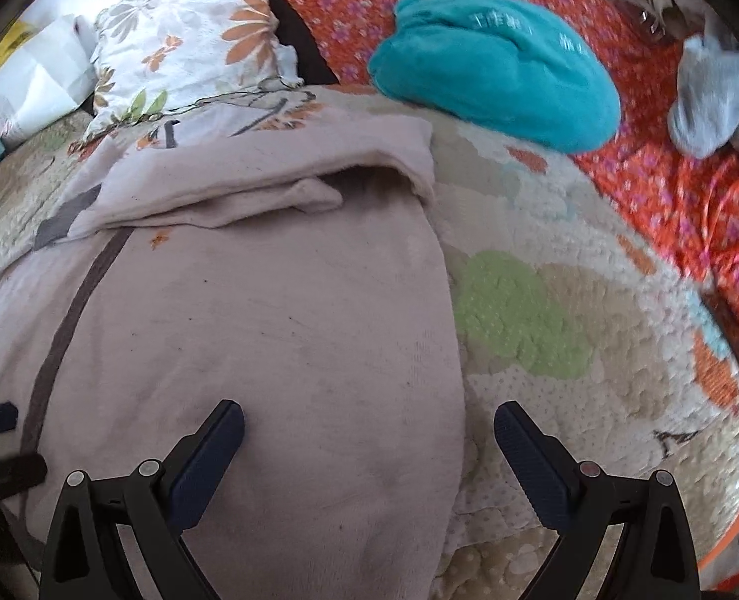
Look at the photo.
Input: Could you estimate how far the nubbly quilted bedspread @ (550, 270) is from the camera (metres)?
Output: 0.183
Input: Is the point at (484, 214) more remote from the camera than the pale quilted bedspread @ (550, 370)?
Output: Yes
Input: What's the depth to the point at (550, 145) (metres)?
Output: 0.324
